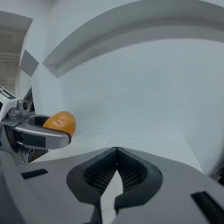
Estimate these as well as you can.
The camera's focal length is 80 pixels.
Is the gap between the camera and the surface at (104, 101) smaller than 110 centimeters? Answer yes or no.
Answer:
yes
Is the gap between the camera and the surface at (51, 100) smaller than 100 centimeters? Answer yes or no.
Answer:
yes
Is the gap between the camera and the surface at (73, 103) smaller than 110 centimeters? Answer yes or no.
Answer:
yes
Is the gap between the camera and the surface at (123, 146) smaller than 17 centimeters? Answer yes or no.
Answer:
no
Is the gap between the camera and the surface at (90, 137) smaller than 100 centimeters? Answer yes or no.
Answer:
yes
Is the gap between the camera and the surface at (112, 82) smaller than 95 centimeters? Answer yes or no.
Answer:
yes
